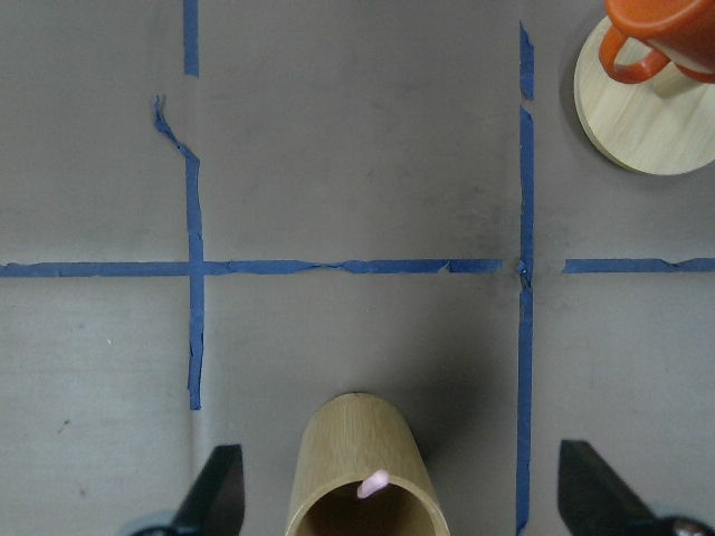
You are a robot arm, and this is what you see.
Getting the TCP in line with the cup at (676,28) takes 13cm to the right and 16cm up.
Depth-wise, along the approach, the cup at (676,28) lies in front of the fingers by 8cm.
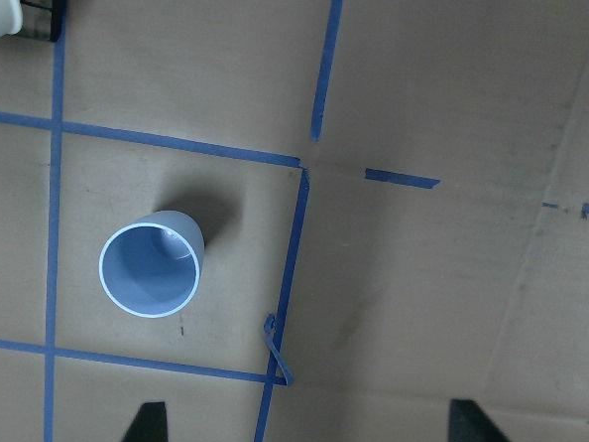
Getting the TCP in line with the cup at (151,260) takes 13cm to the left and 1cm up.
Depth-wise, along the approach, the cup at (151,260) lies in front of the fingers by 29cm.
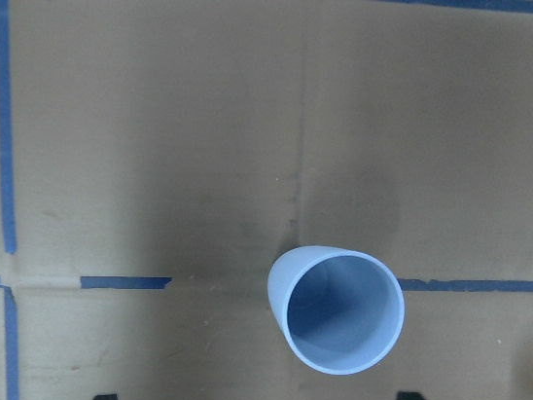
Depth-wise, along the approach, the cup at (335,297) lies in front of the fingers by 21cm.
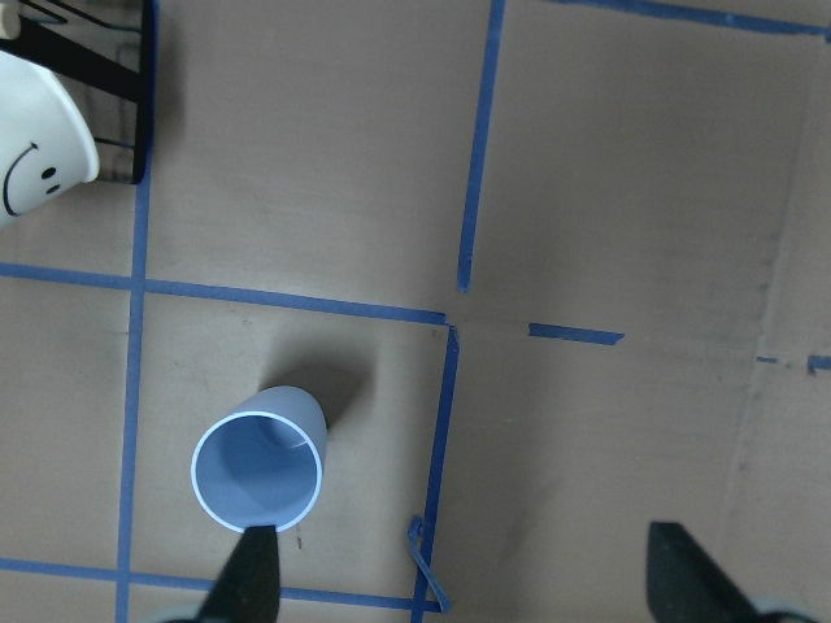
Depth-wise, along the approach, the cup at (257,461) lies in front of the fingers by 27cm.
